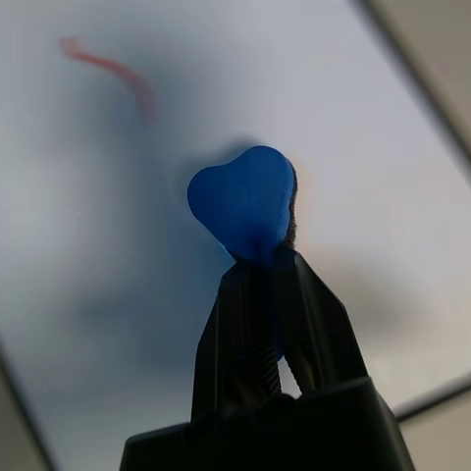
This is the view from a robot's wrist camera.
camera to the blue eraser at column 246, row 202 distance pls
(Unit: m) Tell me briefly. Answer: Looking through the camera, the blue eraser at column 246, row 202 is about 0.136 m away.
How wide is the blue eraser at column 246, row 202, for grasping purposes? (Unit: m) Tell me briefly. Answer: The blue eraser at column 246, row 202 measures 0.037 m across.
